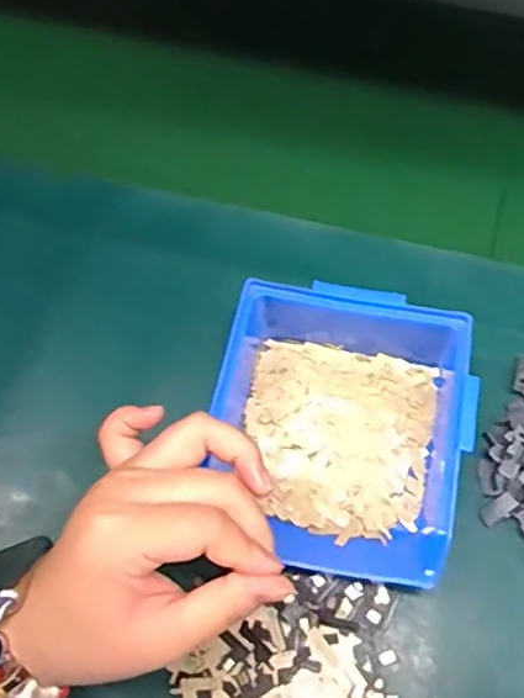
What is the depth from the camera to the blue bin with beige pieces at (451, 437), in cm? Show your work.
Edges: (347, 287), (349, 577)
True size across the view ≈ 15.3 cm
Size in the image = √((349 − 347)² + (577 − 287)²) = 290 px
Focal length ≈ 710 px
Depth = focal length × true size ÷ size in the image = 710 × 15.3 ÷ 290 = 37.5 cm
